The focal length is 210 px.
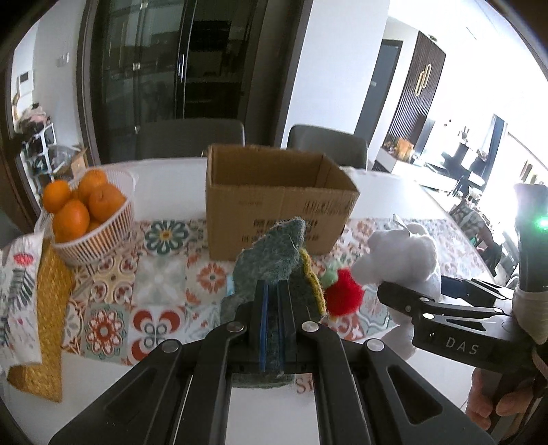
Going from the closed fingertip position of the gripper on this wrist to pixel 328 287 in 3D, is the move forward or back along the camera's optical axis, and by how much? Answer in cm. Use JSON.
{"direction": "forward", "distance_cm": 17.1}

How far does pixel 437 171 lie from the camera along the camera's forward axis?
2.588m

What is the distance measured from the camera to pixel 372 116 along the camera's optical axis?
2.622 meters

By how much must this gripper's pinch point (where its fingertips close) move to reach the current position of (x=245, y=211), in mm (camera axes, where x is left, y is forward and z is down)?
(35, 158, -64)

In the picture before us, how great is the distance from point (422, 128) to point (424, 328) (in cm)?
354.5

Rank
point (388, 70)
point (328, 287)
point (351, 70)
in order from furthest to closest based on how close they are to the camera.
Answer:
point (388, 70)
point (351, 70)
point (328, 287)

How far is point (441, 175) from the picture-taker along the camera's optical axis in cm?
252.7

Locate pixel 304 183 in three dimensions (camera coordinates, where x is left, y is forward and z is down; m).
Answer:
(-0.072, 0.448, -0.107)

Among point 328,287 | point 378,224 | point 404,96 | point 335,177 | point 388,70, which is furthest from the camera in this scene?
point 388,70

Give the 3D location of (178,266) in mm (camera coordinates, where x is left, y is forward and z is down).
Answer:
(162, 339, 59)

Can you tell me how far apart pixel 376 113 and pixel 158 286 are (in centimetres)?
339.9

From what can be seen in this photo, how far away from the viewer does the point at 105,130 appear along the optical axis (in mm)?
1120

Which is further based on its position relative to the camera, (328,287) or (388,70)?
(388,70)

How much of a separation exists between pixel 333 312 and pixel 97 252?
16.78 inches

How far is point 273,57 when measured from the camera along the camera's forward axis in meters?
1.159

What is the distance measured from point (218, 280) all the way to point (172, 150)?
49.4 centimetres

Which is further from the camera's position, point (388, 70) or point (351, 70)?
point (388, 70)

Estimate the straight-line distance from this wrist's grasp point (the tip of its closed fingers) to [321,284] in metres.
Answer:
0.196

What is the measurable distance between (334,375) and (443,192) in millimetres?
4277

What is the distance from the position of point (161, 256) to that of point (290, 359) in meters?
0.349

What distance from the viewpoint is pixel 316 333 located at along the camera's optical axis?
74 millimetres

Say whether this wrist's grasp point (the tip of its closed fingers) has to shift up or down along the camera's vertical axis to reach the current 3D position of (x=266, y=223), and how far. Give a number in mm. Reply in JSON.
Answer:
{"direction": "up", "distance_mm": 49}

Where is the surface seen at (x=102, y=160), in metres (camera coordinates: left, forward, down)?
(1.427, 1.273, -0.615)

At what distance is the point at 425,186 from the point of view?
8.839 feet

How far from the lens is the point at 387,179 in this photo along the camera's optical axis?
78.2cm

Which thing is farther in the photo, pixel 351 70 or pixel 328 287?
pixel 351 70

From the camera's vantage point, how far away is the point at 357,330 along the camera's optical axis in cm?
30.7
